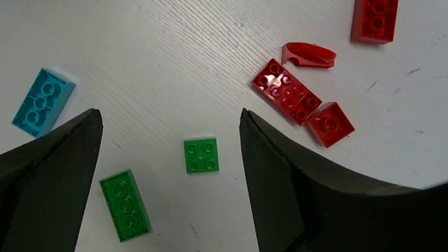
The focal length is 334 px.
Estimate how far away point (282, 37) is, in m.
0.339
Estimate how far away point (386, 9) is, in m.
0.314
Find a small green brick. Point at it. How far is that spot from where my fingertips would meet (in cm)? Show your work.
Where the fingertips would meet: pixel (170, 117), depth: about 14.9 cm
Small green brick: pixel (201, 156), depth: about 31.8 cm
Ahead = object depth - fingertip depth = 31.8 - 14.9 = 16.9 cm
Right of the fingertips: about 2.3 cm
Down from the fingertips: about 5.6 cm
Total distance = sqrt(ahead^2 + right^2 + down^2) = sqrt(16.9^2 + 2.3^2 + 5.6^2) = 18.0 cm
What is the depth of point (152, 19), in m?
0.348
